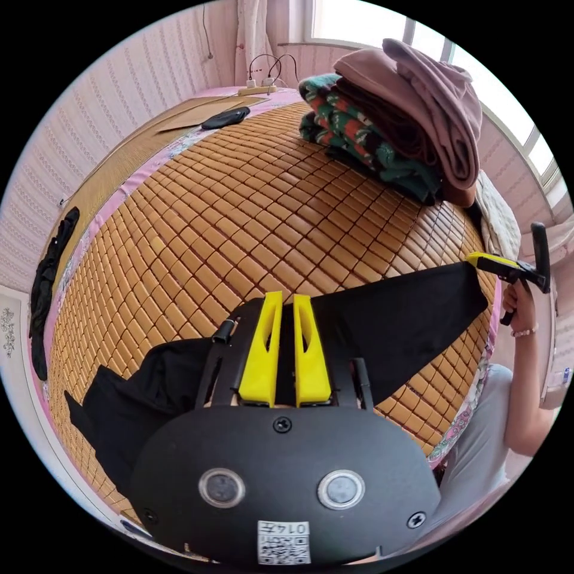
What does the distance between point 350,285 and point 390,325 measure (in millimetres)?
73

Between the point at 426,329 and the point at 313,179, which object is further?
the point at 313,179

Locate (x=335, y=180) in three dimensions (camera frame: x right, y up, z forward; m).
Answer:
(0.080, 0.196, 0.250)

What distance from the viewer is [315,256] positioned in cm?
21.4

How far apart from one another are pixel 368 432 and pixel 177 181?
0.437 meters

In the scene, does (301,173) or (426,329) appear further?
(301,173)

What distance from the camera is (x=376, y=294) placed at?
19.6 centimetres

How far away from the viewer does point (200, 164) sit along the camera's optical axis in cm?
26.9

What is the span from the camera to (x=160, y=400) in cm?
15.1

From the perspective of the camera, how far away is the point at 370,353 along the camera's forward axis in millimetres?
179

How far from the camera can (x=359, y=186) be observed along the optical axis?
0.815 feet

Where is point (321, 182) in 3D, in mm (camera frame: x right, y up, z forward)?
(55, 188, 248)

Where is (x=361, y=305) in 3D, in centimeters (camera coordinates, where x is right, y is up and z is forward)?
(8.7, -1.5, 19.3)

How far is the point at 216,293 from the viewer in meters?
0.200

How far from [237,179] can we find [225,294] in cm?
21.0

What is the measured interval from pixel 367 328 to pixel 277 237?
0.164 metres

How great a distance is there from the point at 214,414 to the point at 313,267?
18.8 centimetres

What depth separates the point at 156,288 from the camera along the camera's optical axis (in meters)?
0.201

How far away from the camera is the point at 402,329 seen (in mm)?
185

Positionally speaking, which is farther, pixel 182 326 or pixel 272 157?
pixel 272 157

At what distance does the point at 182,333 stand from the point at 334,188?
31.6 centimetres
